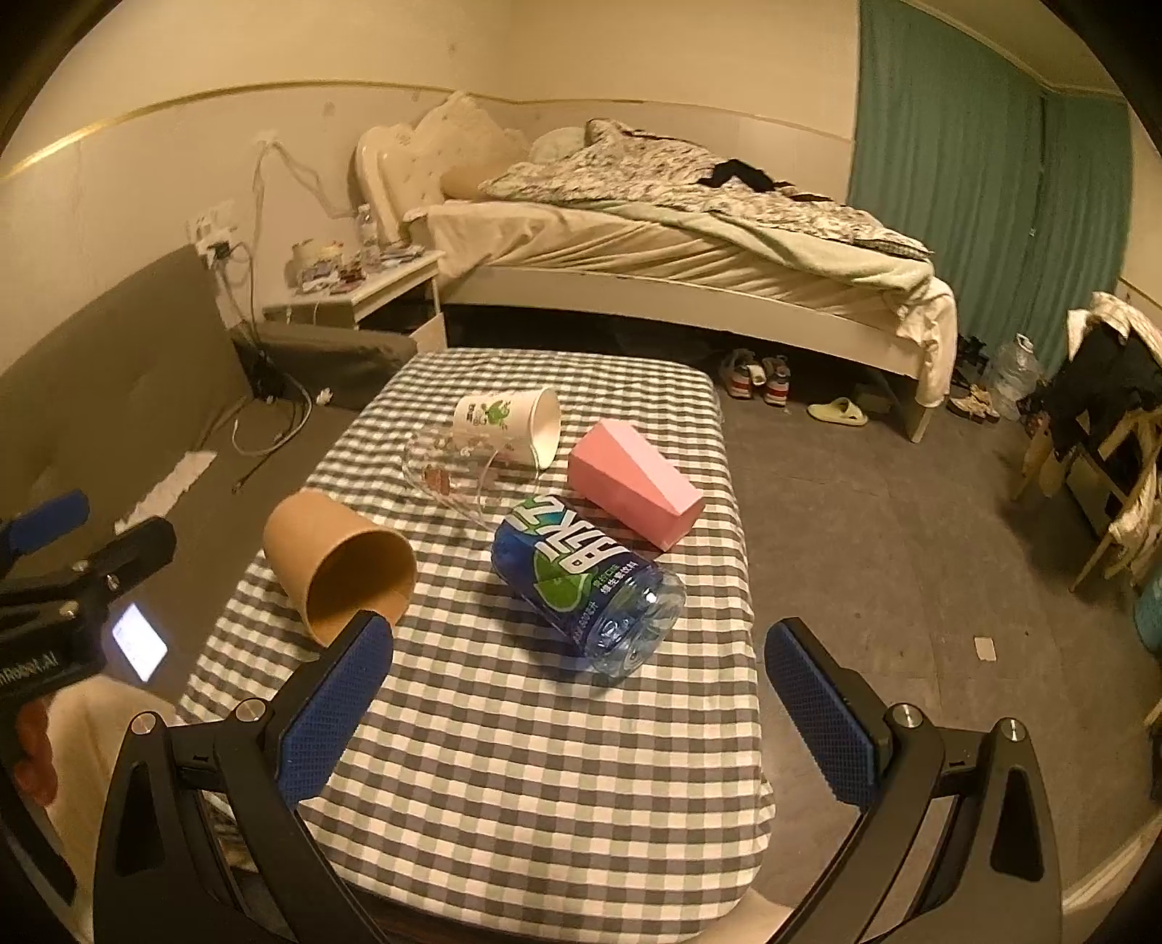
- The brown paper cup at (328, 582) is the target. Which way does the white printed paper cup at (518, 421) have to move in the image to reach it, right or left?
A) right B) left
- B)
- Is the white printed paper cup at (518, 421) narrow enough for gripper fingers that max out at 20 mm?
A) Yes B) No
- B)
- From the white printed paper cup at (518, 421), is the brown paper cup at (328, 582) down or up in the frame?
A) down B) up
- A)
